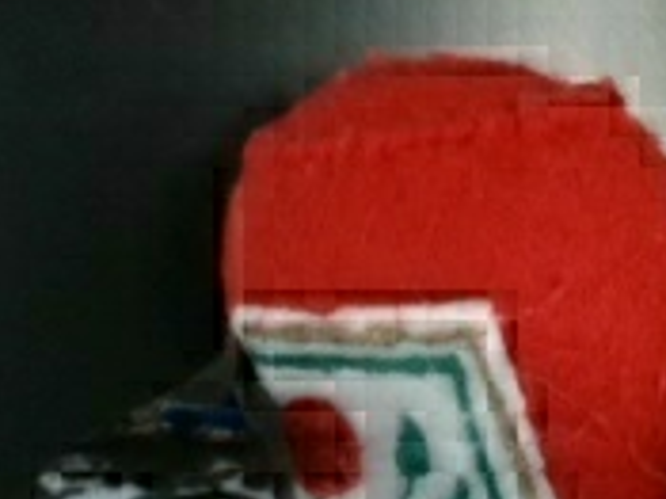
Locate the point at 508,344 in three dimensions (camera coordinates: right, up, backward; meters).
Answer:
(0.021, -0.011, -0.141)

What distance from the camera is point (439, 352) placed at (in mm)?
141

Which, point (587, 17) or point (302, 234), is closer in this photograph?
point (302, 234)

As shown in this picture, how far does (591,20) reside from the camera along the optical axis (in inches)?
7.75

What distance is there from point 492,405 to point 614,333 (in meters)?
0.017

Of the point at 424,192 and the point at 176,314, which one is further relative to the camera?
the point at 176,314

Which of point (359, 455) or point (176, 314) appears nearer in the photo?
point (359, 455)

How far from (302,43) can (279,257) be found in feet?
0.200

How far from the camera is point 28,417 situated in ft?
0.639

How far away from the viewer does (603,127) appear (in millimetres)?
144

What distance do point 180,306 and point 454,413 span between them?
6.7 centimetres

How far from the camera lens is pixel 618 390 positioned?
0.145m

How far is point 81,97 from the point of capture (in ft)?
0.627

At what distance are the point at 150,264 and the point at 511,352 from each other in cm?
7.4

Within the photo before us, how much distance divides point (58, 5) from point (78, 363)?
0.060 meters

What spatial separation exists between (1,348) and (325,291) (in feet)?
0.250

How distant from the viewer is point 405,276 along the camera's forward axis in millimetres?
141

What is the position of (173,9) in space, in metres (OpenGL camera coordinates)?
(-0.026, 0.040, -0.191)

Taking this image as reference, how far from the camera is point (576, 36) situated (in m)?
0.197

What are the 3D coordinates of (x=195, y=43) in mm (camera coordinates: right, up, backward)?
(-23, 34, -191)

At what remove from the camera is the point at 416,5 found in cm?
19.4
